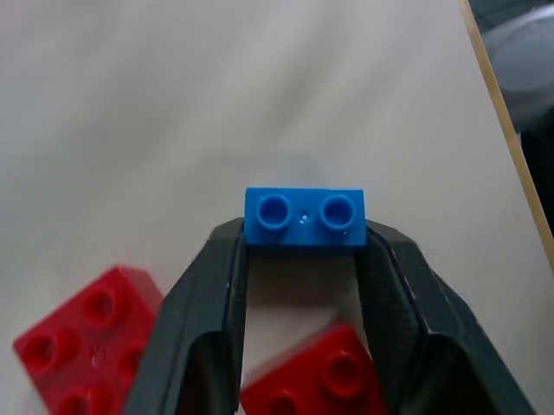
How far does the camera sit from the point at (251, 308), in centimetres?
9.7 centimeters.
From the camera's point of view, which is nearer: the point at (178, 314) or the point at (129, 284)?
The point at (178, 314).
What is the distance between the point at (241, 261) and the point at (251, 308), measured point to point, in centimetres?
2.1 centimeters.
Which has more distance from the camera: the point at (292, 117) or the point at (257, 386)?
The point at (292, 117).
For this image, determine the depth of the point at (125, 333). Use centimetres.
8.8 centimeters.
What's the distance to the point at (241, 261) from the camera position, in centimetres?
8.3 centimeters.
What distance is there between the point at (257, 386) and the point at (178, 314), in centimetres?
3.4 centimeters.
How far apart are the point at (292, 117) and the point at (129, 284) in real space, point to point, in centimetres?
7.4 centimeters.
